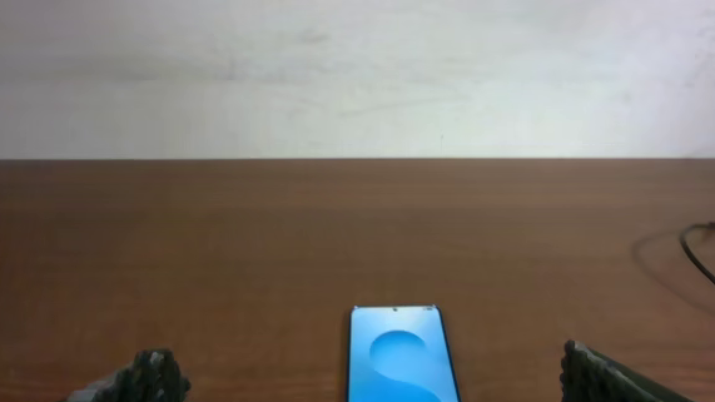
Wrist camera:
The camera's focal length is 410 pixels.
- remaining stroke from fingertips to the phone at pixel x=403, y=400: 11.9 cm
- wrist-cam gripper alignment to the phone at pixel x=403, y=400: 1.9 cm right / 14.8 cm down
